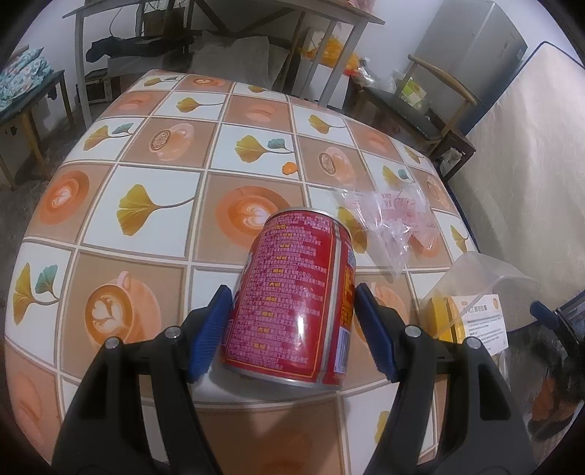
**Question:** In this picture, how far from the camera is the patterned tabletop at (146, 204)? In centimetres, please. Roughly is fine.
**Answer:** 16 cm

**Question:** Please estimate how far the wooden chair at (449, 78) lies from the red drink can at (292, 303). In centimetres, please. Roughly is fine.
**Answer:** 133 cm

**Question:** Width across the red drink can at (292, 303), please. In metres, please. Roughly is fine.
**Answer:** 0.05 m

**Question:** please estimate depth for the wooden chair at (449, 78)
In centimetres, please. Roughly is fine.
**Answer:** 74 cm

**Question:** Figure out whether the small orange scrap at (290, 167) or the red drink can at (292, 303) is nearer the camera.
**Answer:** the red drink can

